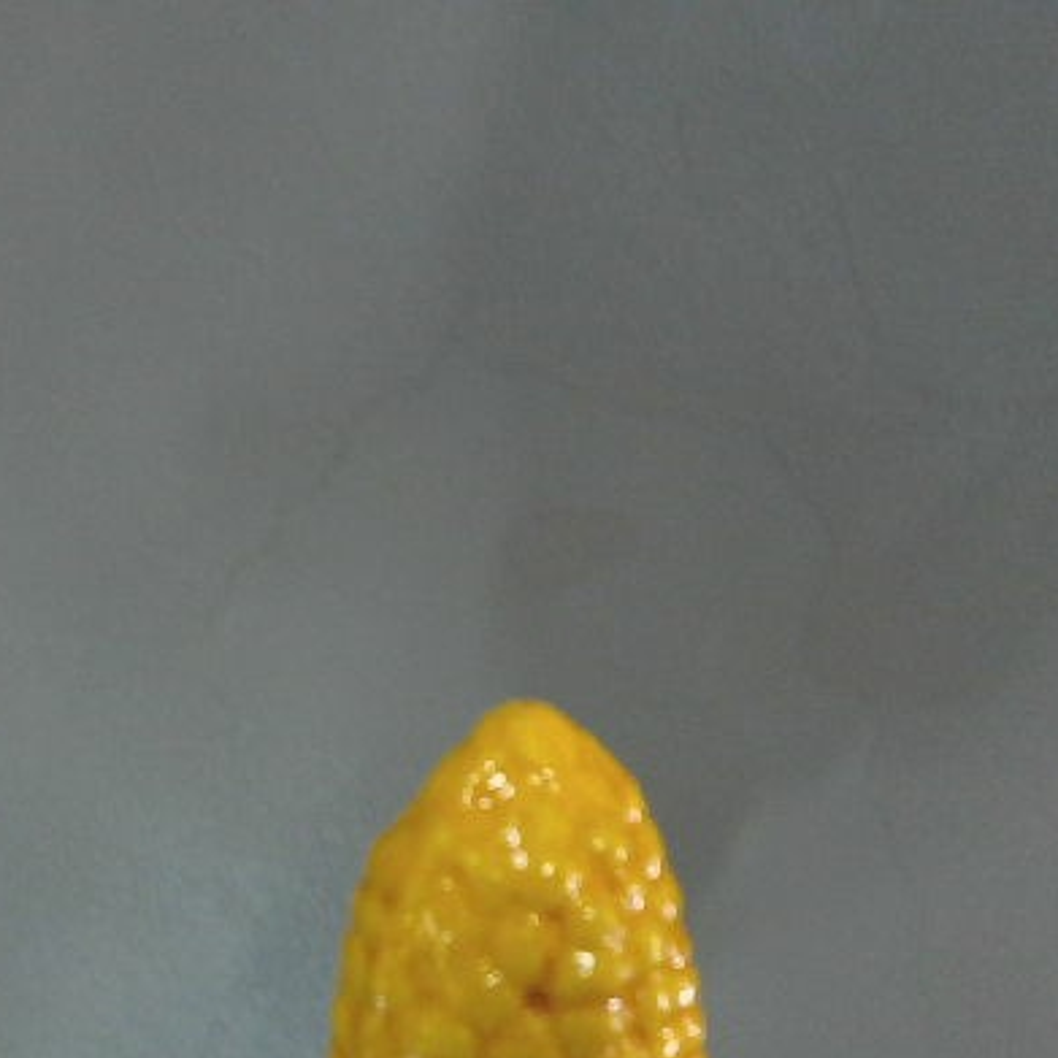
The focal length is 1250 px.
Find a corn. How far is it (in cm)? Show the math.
Pixel: (520, 1029)
Endpoints: (334, 999), (699, 999)
Apparent size = 699 - 334 = 365 px
True size: about 4.4 cm
Depth = focal length * true size / apparent size = 1250 * 4.4 / 365 = 15.1 cm
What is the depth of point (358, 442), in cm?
20.6
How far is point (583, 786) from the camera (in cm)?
15.2
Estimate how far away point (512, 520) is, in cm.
20.6
